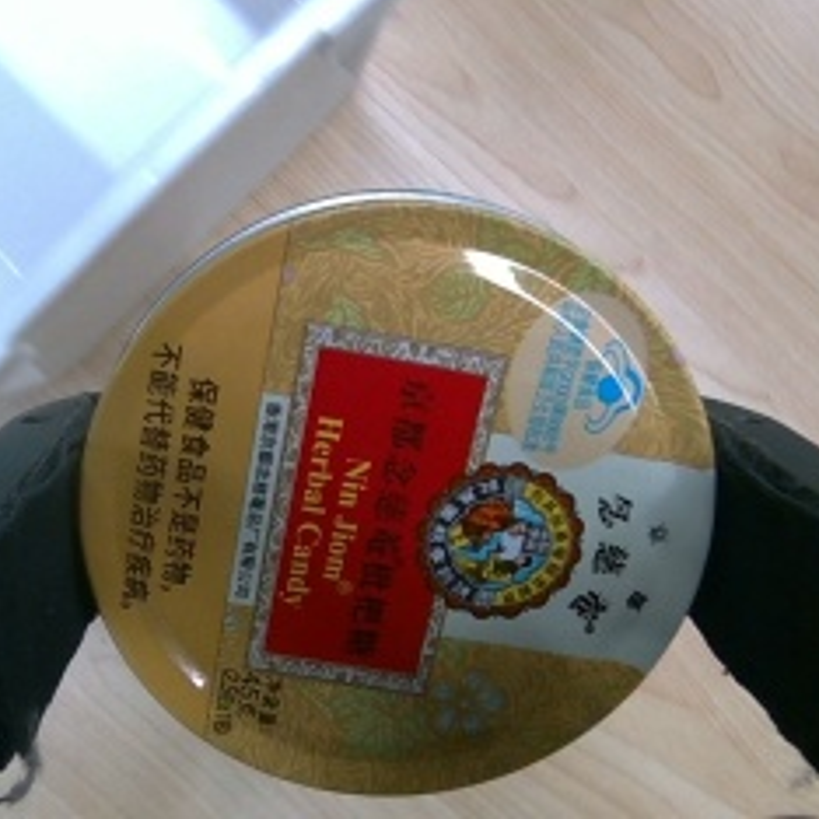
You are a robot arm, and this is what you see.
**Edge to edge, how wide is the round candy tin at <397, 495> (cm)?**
6.6 cm

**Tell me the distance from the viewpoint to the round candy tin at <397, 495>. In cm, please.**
7.9 cm

